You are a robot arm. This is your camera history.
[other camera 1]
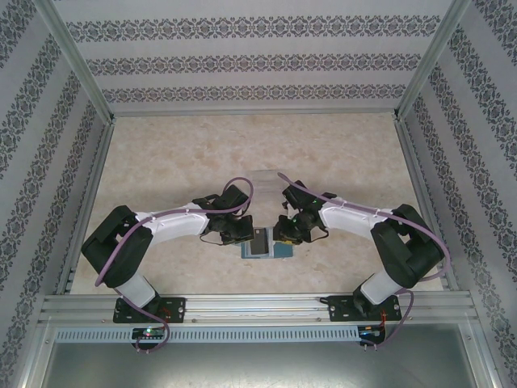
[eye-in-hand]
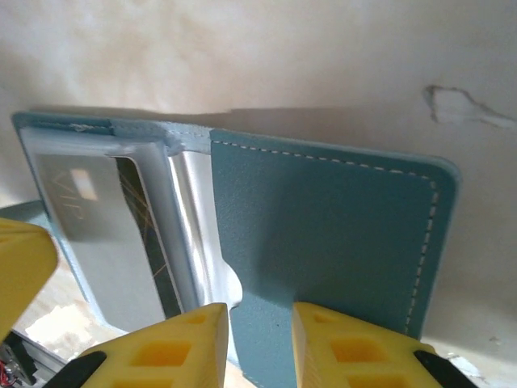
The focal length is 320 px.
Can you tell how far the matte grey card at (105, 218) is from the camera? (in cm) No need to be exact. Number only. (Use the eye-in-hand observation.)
11

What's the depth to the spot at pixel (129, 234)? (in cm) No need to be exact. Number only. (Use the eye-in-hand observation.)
11

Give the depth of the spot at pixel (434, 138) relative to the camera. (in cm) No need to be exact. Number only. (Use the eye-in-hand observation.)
7

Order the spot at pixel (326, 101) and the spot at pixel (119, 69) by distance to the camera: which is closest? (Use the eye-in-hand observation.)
spot at pixel (326, 101)

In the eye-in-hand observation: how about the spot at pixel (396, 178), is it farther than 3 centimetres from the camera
Yes.

